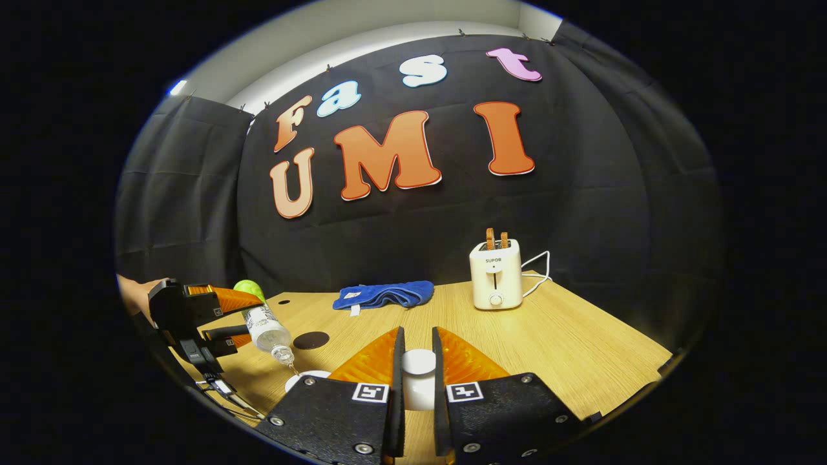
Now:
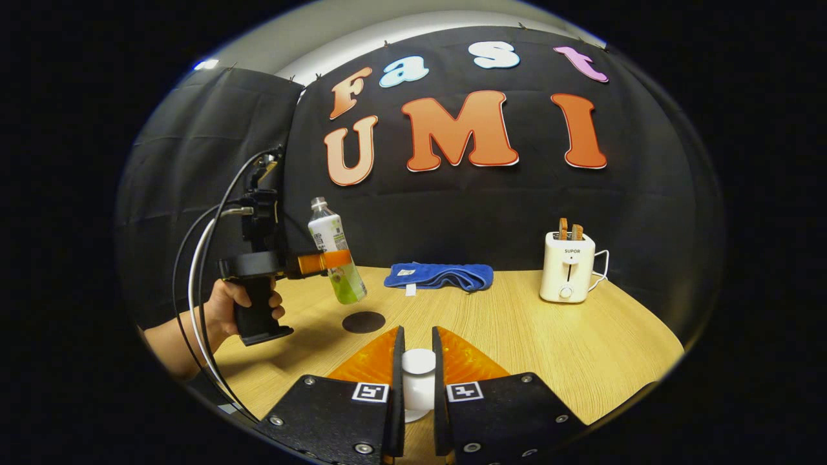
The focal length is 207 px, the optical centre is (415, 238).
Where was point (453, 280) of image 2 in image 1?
[393, 298]
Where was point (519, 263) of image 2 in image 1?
[457, 275]
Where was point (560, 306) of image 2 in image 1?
[494, 313]
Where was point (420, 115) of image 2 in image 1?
[350, 145]
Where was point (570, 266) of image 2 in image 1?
[494, 274]
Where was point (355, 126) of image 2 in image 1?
[295, 159]
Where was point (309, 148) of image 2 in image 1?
[258, 181]
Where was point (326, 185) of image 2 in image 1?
[274, 218]
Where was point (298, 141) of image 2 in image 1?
[248, 173]
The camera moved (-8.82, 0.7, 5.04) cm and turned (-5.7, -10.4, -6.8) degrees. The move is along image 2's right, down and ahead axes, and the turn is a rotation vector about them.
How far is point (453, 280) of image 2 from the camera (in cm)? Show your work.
Match in image 1: (393, 298)
Lens distortion: too large to triangulate
Estimated depth ≈ 58.2 cm
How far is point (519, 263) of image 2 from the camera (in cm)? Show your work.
Match in image 1: (457, 275)
Lens distortion: too large to triangulate
Estimated depth ≈ 60.6 cm
